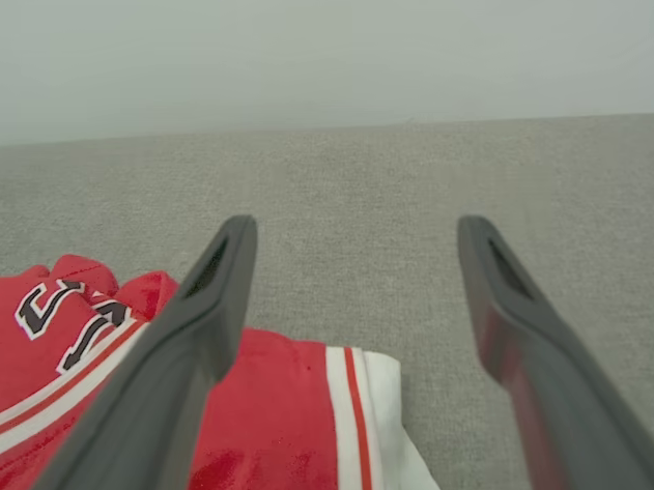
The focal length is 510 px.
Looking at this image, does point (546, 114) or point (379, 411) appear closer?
point (379, 411)

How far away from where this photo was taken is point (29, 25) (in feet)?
2.025

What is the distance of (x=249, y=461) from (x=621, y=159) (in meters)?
0.347

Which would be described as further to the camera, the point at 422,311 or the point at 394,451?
the point at 422,311

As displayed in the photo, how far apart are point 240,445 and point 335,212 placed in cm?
19.2

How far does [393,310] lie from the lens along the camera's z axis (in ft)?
0.921

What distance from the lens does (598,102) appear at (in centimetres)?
59.7

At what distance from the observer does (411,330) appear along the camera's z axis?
0.882 feet

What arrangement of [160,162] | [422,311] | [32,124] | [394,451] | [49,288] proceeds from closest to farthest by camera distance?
[394,451] < [49,288] < [422,311] < [160,162] < [32,124]

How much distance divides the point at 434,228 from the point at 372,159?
0.106 meters

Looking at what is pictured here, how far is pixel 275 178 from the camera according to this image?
398 mm

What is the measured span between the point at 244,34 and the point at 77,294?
449 mm

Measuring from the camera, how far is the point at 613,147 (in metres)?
0.388

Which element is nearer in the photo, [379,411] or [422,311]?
[379,411]

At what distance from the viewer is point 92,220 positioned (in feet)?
1.251

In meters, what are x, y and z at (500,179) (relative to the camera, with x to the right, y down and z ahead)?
(0.127, -0.048, 0.363)

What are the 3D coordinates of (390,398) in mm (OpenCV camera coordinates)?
(26, 62, 212)

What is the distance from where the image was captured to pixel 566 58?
568mm

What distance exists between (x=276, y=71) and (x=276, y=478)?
53.2cm

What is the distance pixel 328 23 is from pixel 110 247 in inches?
14.69

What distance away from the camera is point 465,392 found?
9.45 inches

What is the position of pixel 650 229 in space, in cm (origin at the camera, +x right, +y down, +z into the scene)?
(20.4, -1.0, 30.9)

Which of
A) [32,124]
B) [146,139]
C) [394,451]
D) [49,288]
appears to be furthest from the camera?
[32,124]
